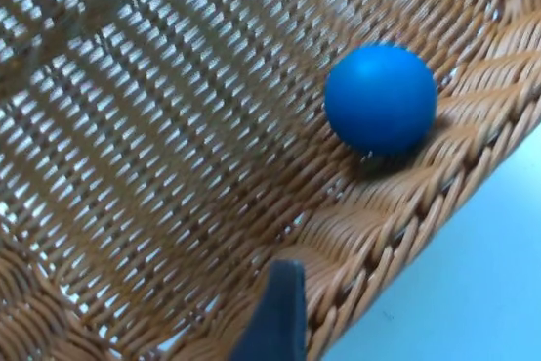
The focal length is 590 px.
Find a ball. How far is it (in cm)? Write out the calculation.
Location: (381, 97)
Opposite edges: (323, 99), (436, 99)
Size in pixels = 436 - 323 = 113 px
True size ~ 4.6 cm
Distance = focal length * true size / size in pixels = 590 * 4.6 / 113 = 24.0 cm
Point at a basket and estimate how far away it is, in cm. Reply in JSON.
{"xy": [151, 107], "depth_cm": 26.8}
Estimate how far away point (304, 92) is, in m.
0.28
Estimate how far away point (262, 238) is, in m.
0.27
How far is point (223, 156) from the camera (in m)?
0.27
